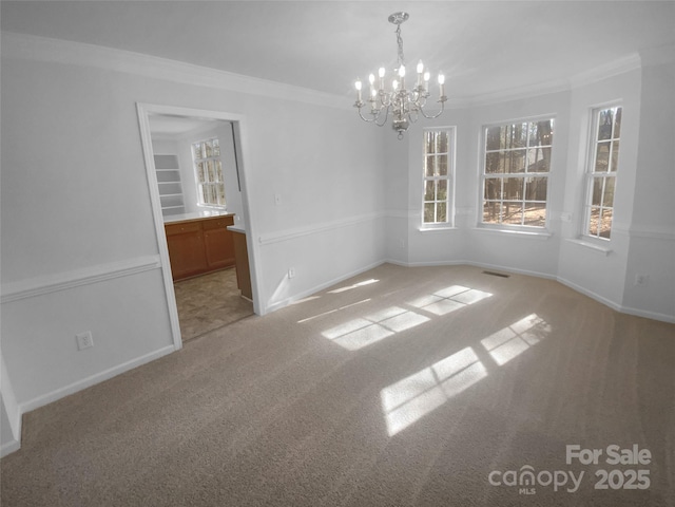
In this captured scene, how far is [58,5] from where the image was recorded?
6.06 feet

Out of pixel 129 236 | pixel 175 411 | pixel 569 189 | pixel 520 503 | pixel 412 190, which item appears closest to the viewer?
pixel 520 503

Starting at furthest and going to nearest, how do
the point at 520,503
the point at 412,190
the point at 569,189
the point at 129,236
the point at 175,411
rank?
1. the point at 412,190
2. the point at 569,189
3. the point at 129,236
4. the point at 175,411
5. the point at 520,503

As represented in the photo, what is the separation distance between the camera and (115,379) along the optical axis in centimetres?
269

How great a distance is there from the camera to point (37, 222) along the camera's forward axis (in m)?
2.30

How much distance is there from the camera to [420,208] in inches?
206

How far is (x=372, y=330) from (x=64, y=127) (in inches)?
115

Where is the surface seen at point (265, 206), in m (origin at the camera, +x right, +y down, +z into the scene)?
(-0.79, -0.51, 3.70)

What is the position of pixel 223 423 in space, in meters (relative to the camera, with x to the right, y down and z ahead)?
(-0.74, 1.09, 2.17)

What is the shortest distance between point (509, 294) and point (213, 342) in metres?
3.39

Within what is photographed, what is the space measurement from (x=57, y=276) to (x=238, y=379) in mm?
1488

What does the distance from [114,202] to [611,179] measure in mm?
4878

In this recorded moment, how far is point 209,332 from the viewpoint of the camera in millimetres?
3438

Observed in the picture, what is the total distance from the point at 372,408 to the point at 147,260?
215 centimetres

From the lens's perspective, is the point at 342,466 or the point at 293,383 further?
the point at 293,383

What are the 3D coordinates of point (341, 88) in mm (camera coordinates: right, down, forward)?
(42, -1890, 3875)

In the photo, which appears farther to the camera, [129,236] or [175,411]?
[129,236]

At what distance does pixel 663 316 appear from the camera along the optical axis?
10.8 feet

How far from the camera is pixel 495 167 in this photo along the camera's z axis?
4.90 m

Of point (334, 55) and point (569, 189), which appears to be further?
point (569, 189)

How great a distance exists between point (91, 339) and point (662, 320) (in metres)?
5.09

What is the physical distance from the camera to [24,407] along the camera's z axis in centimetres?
235

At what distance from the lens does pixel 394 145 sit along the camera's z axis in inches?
203
